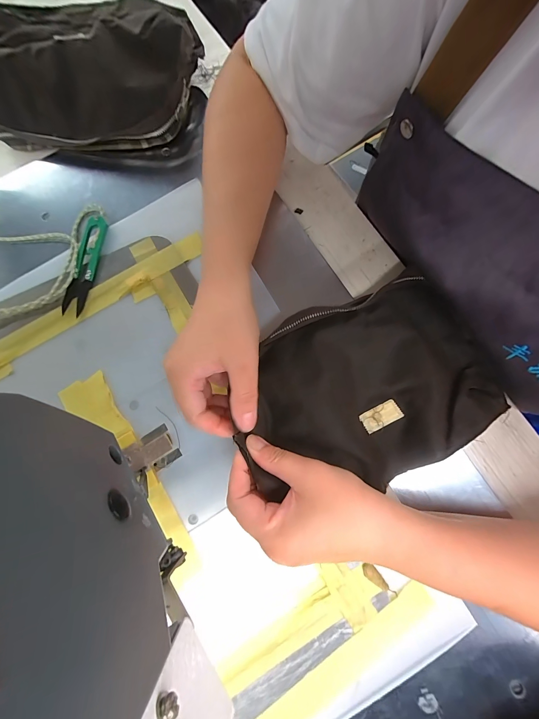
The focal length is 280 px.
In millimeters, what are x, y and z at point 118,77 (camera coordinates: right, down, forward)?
(-162, -303, 301)

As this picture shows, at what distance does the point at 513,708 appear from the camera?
217mm

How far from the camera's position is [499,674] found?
220mm

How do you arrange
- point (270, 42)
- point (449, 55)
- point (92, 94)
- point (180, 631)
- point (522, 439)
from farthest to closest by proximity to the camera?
point (92, 94) → point (522, 439) → point (270, 42) → point (449, 55) → point (180, 631)

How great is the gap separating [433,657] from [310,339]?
0.27 metres

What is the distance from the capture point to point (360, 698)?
217 millimetres

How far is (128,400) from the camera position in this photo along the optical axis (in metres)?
0.27

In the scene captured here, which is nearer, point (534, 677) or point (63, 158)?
point (534, 677)

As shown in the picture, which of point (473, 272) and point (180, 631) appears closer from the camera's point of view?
point (180, 631)

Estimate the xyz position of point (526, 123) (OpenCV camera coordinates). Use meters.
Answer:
(0.147, -0.135, 0.160)

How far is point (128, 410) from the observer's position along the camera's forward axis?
26.5 cm

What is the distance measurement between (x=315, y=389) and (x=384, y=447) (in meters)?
0.08

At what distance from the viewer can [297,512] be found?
0.580 feet

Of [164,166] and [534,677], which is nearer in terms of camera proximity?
[534,677]

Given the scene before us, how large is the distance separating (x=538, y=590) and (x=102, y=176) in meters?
0.52

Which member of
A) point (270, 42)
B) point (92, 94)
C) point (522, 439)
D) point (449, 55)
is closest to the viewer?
point (449, 55)

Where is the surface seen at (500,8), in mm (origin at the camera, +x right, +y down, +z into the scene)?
(120, -183, 146)

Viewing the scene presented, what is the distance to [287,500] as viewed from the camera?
0.19 metres

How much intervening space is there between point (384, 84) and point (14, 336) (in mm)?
394

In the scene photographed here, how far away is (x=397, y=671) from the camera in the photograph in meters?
0.22

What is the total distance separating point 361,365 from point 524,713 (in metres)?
0.29

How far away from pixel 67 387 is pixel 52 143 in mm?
279

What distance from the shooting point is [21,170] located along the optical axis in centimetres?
30.8
